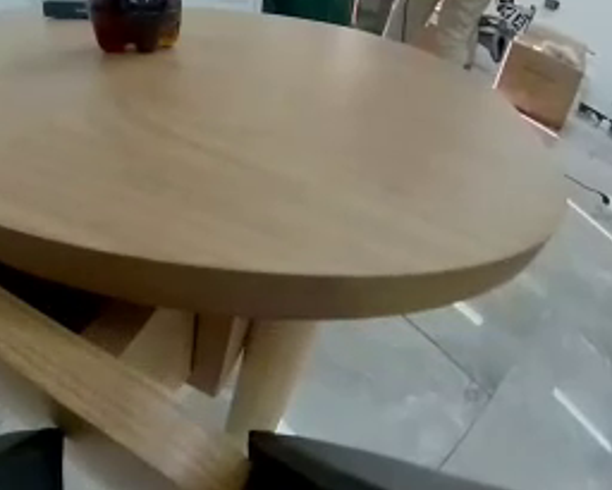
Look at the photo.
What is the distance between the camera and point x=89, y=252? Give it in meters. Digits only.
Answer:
0.066
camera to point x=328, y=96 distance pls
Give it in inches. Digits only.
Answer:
7.0
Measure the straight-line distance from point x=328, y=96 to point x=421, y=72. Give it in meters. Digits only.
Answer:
0.153
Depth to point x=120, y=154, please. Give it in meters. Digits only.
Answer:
0.097
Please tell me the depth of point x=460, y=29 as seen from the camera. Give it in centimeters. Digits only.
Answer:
137.7
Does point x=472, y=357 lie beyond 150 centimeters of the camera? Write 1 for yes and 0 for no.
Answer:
0
